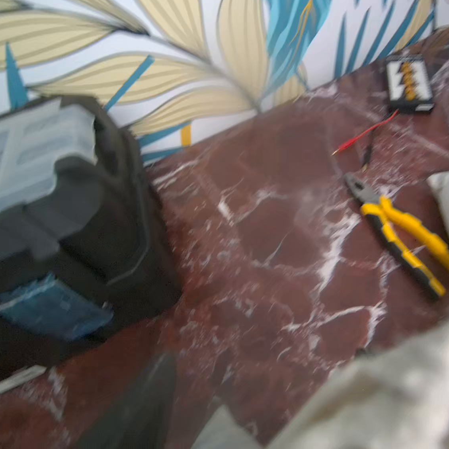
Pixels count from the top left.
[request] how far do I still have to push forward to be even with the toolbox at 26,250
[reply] 88 millimetres
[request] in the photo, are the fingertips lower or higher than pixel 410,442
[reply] higher
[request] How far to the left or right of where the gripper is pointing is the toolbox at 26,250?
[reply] 161 millimetres to the left
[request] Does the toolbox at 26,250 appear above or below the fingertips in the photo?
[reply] above
